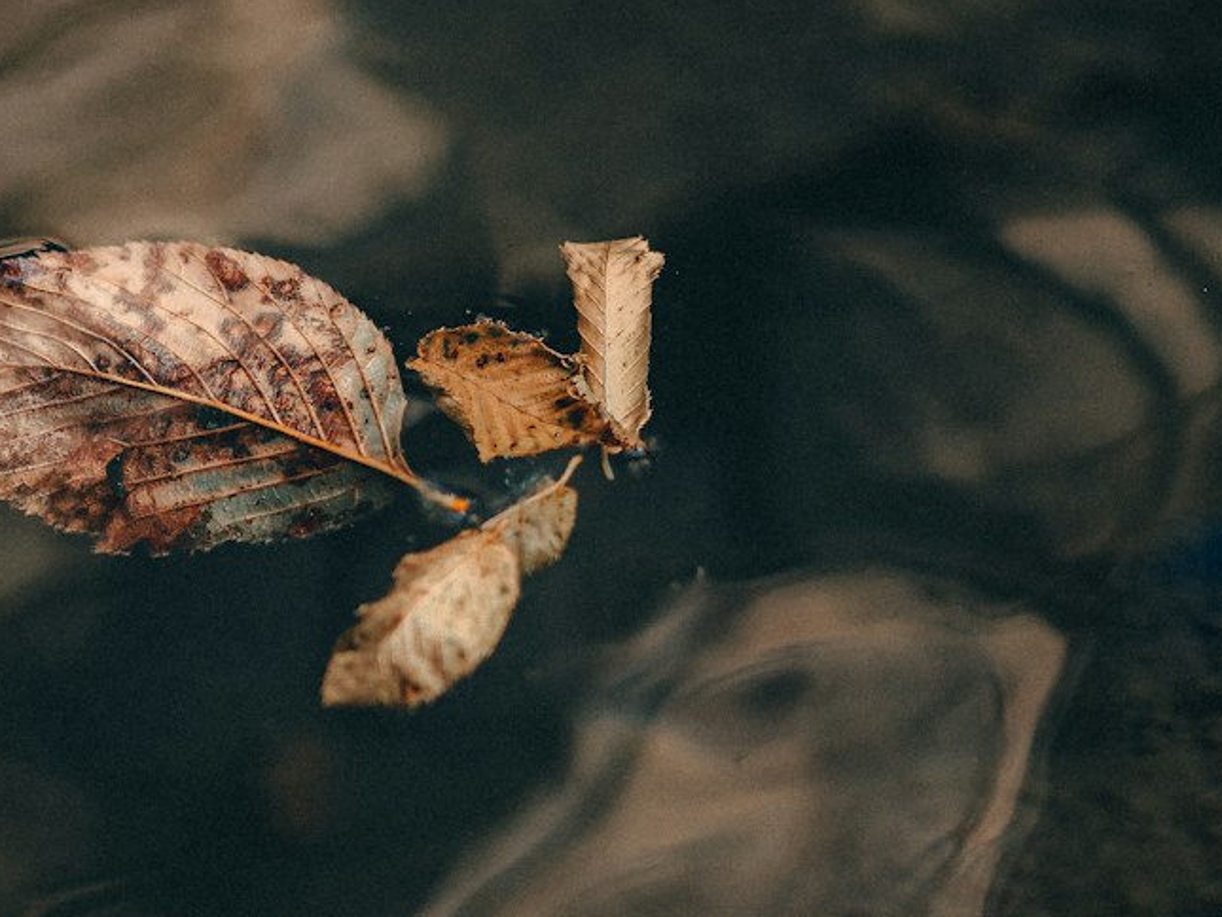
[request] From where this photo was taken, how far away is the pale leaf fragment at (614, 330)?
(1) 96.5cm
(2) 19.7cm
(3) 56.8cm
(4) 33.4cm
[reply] 4
